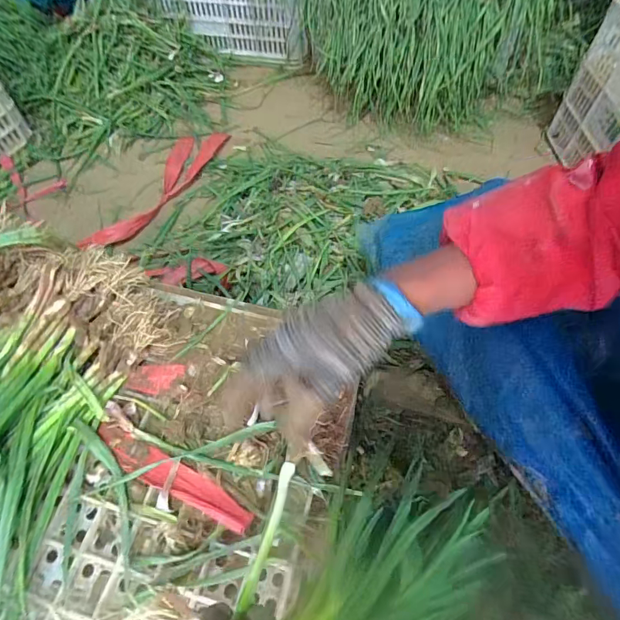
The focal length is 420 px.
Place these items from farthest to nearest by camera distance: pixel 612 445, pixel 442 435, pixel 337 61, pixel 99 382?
pixel 337 61
pixel 442 435
pixel 99 382
pixel 612 445

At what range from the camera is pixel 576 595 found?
0.62m

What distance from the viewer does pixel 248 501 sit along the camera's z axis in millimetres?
410

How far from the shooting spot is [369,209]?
905mm

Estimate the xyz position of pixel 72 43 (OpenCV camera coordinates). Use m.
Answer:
(-0.665, -0.747, 1.165)

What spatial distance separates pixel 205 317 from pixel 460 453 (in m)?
0.52

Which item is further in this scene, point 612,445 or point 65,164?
point 65,164

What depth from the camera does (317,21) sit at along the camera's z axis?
3.396 feet

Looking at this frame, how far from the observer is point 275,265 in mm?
830

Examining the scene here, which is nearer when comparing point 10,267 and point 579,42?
point 10,267

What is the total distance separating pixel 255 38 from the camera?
124.8 cm

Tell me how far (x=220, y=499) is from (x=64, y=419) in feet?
0.60

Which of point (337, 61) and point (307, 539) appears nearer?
point (307, 539)

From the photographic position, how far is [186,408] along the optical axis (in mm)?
465

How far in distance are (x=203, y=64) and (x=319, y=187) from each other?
0.66 meters

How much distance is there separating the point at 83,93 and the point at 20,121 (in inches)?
7.26

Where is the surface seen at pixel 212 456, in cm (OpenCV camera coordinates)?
(-10.3, 15.5, 44.1)

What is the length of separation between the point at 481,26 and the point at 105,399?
119.5 centimetres

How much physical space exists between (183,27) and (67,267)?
107.0 cm

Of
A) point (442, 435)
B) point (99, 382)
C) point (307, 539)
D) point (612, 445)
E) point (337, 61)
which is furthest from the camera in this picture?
point (337, 61)

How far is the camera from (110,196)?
106.4 cm

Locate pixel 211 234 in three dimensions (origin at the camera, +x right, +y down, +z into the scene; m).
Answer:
(-0.220, -0.169, 0.931)

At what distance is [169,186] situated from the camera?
3.548 ft
